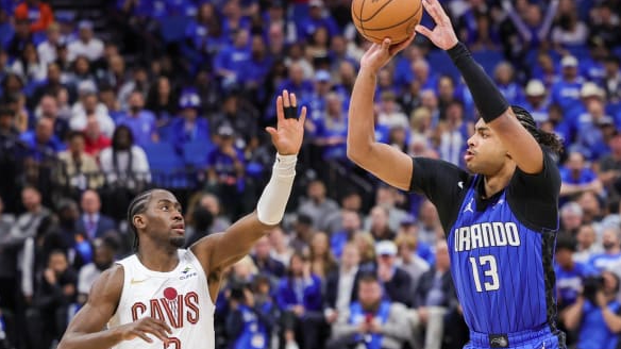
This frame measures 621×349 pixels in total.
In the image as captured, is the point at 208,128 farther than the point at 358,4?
Yes

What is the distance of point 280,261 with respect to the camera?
1578 cm

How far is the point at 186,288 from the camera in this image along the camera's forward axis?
6477mm

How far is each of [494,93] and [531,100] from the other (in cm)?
1275

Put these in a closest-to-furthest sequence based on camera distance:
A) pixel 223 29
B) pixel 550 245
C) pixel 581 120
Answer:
pixel 550 245 < pixel 581 120 < pixel 223 29

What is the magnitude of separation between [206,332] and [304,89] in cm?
1283

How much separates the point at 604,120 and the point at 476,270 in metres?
12.1

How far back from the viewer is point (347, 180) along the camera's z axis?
17.6 meters

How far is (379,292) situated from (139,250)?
323 inches

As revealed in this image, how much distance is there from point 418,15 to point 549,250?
1.44 metres

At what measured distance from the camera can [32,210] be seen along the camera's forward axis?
16.6 m

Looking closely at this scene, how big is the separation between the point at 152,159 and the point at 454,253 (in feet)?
40.8

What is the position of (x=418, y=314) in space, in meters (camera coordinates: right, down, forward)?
(1.26, 1.63, 14.63)

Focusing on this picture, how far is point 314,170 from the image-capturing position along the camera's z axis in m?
17.6

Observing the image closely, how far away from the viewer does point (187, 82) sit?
20524mm

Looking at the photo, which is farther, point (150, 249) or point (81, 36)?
point (81, 36)

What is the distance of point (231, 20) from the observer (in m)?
21.2

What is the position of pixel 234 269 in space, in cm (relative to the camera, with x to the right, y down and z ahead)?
(-91, 114, 1503)

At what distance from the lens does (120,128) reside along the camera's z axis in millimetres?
17373

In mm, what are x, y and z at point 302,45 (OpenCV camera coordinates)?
(-129, -2087, 20311)

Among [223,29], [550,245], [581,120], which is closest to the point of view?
[550,245]

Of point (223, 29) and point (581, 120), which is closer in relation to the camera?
point (581, 120)

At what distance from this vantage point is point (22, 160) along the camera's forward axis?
696 inches
